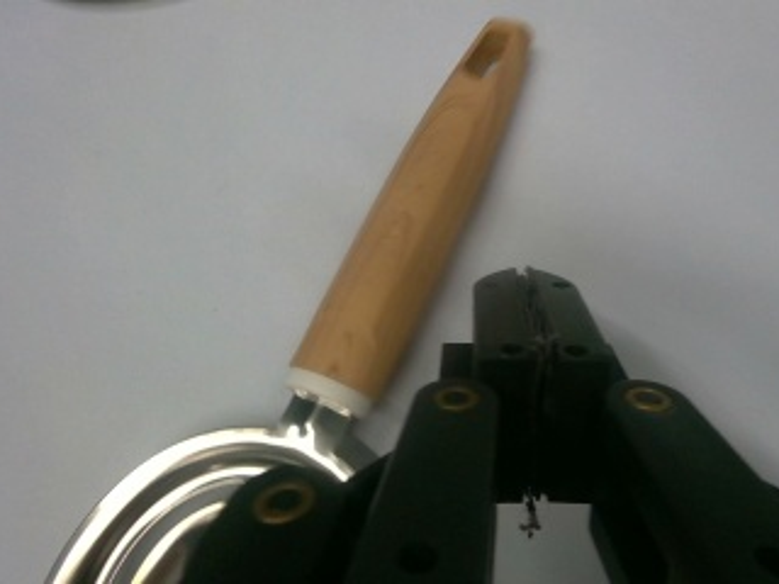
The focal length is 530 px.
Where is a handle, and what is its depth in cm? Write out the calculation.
Location: (378, 293)
Edge pixels: (381, 193), (459, 233)
Span in the image = √((459 − 381)² + (233 − 193)²) = 88 px
Real span ≈ 2.1 cm
Depth = focal length × real span / span in the image = 530 × 2.1 / 88 = 12.6 cm
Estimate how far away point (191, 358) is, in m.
0.14
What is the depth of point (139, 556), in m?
0.11
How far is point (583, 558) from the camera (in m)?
0.11
